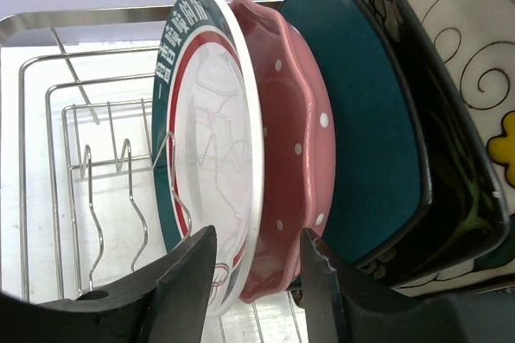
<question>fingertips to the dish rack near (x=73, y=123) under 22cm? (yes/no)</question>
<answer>No</answer>
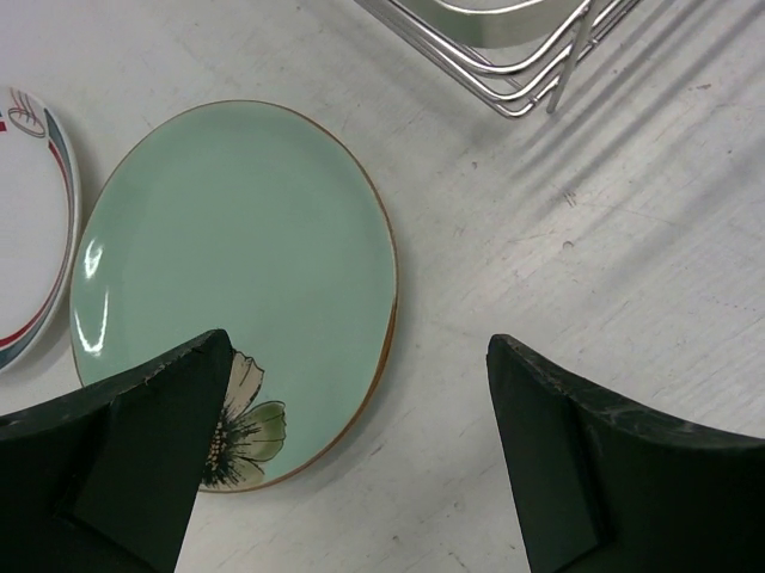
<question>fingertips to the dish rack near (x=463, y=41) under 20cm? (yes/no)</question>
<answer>Yes</answer>
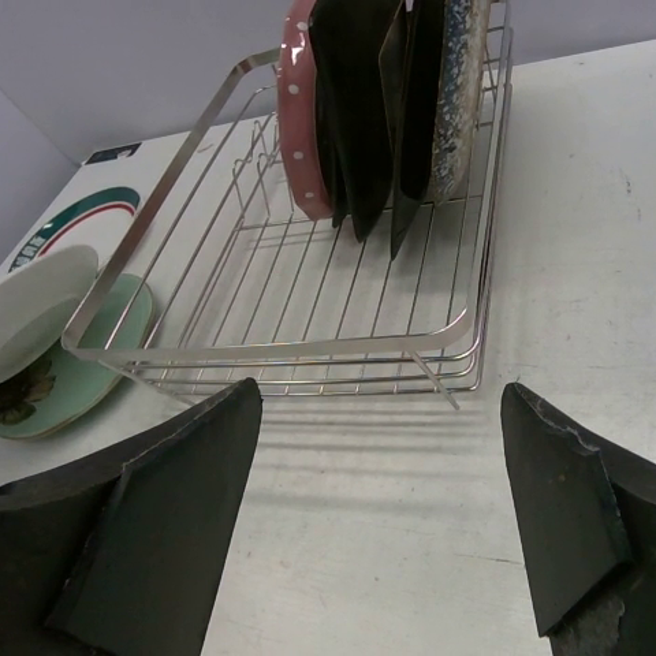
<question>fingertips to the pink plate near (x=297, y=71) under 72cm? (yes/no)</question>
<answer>Yes</answer>
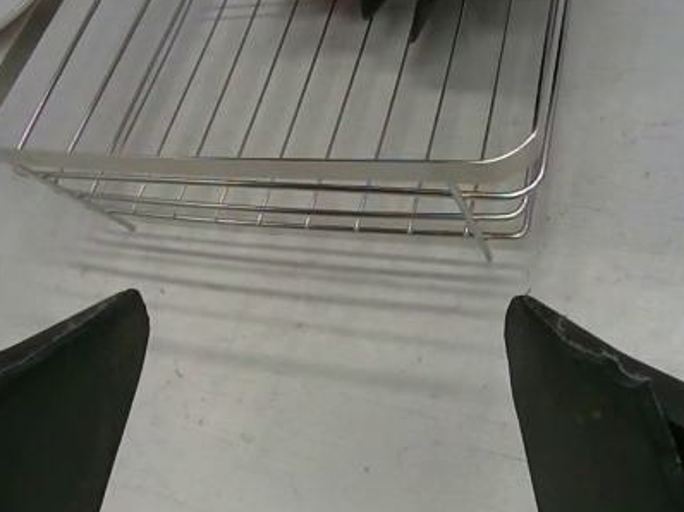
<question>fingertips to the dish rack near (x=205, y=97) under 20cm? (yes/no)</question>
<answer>No</answer>
